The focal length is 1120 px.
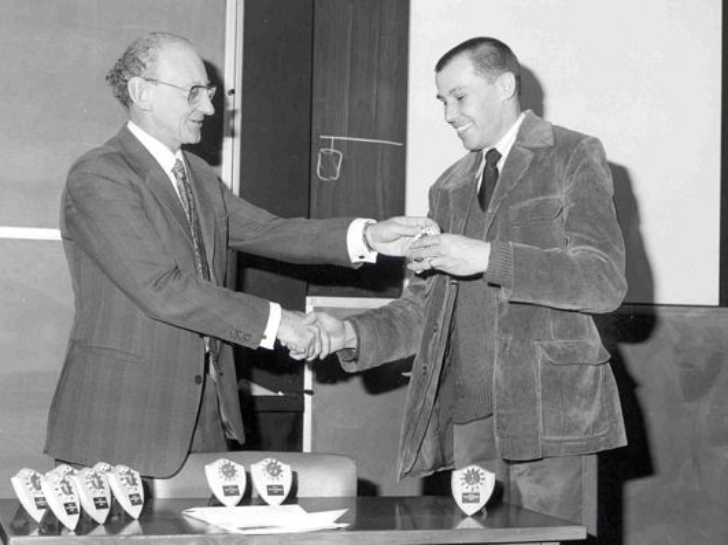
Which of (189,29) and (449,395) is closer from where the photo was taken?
(449,395)

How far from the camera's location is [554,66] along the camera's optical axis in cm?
433

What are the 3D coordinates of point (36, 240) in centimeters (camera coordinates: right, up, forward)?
(-103, 10, 352)

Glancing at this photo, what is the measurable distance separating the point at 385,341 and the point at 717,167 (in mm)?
1984

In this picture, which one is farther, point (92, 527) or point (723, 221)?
point (723, 221)

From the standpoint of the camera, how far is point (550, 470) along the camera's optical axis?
9.24 feet

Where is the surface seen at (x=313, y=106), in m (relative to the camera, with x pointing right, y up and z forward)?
(-0.18, 0.59, 3.94)

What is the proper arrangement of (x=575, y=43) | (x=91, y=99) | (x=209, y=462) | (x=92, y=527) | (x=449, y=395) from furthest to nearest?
(x=575, y=43) → (x=91, y=99) → (x=449, y=395) → (x=209, y=462) → (x=92, y=527)

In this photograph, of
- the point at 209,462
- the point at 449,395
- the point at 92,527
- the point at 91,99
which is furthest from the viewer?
the point at 91,99

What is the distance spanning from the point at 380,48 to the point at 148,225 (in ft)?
4.95

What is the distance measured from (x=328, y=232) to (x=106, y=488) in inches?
61.7

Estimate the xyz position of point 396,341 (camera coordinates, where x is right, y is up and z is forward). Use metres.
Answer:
(0.09, -0.20, 3.20)

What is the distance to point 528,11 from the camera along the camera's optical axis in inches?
169

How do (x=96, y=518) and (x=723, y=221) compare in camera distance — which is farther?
(x=723, y=221)

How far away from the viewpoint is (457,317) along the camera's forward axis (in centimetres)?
302

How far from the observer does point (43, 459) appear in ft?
11.4

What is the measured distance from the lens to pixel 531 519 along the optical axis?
81.3 inches

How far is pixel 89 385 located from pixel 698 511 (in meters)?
2.57

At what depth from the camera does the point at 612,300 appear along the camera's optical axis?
2792 mm

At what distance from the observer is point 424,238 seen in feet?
9.48

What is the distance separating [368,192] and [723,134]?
60.9 inches

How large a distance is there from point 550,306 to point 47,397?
65.7 inches

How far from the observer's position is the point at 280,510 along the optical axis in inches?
82.4
